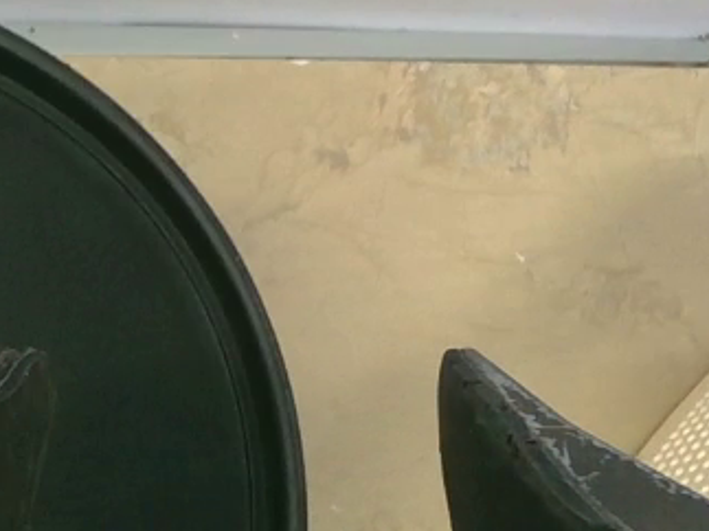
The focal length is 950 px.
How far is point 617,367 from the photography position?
0.61m

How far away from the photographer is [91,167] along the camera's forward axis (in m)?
0.23

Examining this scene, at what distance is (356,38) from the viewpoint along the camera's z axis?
621mm

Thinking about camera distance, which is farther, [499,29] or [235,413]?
[499,29]

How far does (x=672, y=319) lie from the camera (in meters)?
0.65

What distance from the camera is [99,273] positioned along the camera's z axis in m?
0.22

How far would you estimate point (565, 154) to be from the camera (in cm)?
66.0

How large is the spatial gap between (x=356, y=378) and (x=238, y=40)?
221 millimetres

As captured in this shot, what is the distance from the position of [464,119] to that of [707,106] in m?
0.23

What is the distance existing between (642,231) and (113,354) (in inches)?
20.32

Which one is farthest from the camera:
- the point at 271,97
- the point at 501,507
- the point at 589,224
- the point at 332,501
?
the point at 589,224

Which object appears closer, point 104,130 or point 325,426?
point 104,130

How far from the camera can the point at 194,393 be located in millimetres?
221

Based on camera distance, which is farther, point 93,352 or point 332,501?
point 332,501

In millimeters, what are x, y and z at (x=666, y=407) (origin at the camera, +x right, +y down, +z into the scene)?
(196, 89, 617)

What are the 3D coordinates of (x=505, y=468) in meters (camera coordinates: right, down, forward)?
(0.016, 0.022, 0.106)

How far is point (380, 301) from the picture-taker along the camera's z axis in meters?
0.55

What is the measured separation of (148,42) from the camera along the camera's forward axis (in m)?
0.55

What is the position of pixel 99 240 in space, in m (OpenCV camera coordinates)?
(-0.061, -0.006, 0.222)

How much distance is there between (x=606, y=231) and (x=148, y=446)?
0.49 metres

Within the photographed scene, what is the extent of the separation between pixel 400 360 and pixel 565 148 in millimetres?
216

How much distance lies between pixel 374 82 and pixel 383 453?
0.24m

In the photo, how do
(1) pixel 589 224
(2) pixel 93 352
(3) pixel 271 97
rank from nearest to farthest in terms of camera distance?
(2) pixel 93 352, (3) pixel 271 97, (1) pixel 589 224
